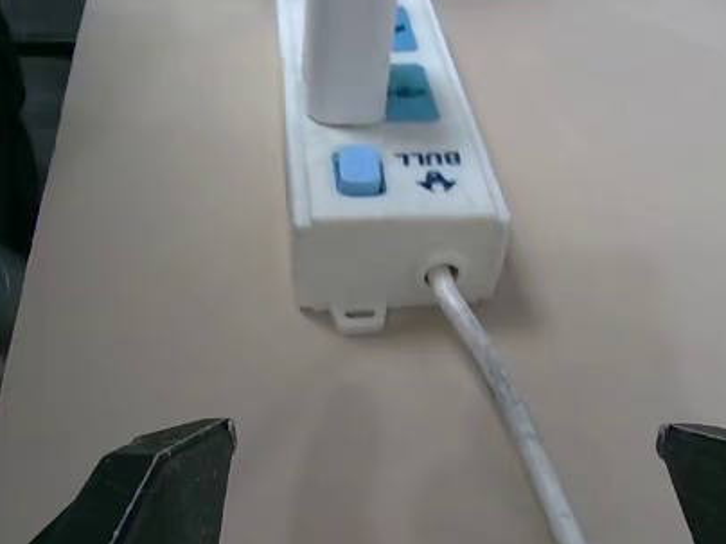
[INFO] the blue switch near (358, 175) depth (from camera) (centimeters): 18
